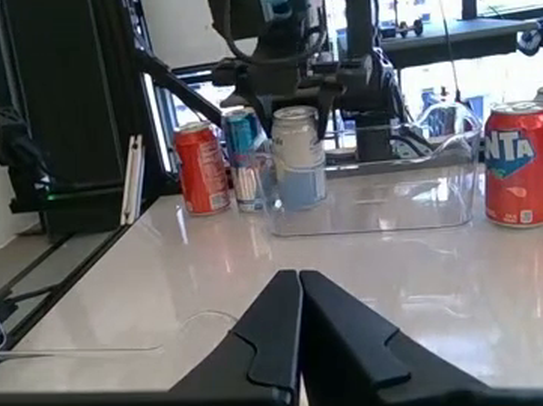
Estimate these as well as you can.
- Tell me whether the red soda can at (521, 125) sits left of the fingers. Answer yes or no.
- No
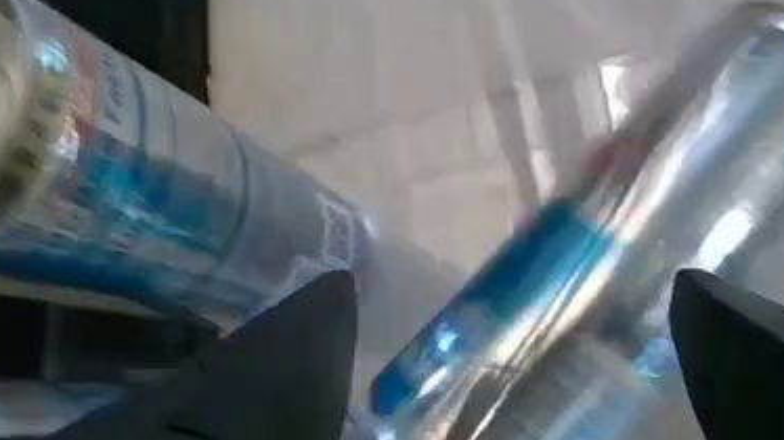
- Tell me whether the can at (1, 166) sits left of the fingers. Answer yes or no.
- Yes
